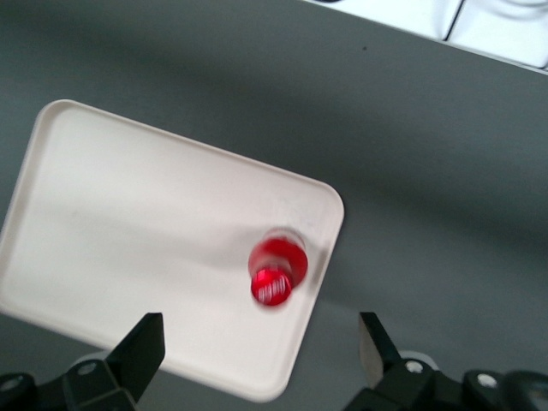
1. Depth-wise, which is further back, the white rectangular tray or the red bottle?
white rectangular tray
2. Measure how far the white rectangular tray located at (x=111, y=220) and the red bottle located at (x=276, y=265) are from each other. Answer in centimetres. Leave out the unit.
25.1
